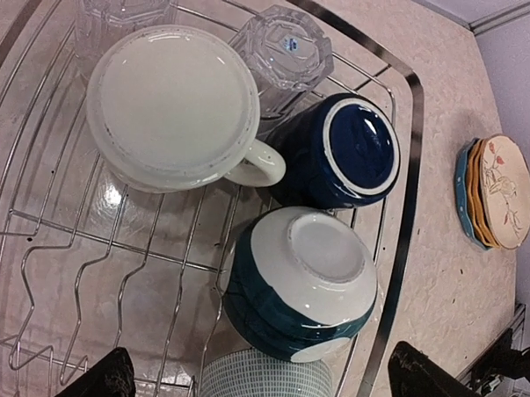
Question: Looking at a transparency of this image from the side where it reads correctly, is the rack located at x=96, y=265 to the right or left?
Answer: Left

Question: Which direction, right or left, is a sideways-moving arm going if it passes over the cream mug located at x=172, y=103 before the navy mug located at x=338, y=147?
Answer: Right

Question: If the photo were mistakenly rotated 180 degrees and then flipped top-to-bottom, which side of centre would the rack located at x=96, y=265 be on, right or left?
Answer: Right

